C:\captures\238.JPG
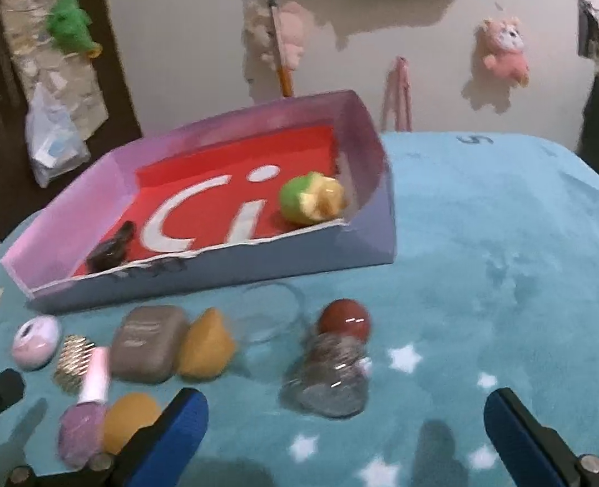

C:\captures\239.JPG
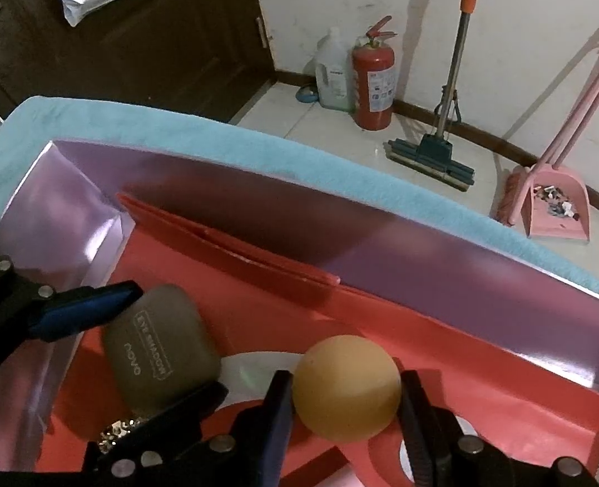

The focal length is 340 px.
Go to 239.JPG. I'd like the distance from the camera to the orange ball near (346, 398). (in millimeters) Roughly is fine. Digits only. 99
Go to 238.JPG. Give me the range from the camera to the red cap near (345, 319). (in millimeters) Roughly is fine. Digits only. 147
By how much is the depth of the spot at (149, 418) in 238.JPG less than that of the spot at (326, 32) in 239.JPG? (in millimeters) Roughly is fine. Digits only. 846
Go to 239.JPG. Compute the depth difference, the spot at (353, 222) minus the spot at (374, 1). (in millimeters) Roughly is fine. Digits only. -700
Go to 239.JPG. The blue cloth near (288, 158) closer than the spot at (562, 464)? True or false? false
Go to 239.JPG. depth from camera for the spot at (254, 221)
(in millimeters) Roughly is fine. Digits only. 118
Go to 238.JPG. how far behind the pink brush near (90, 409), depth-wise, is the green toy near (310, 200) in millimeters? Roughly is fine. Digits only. 93
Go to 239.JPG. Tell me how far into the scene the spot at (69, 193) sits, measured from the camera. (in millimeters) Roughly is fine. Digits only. 150
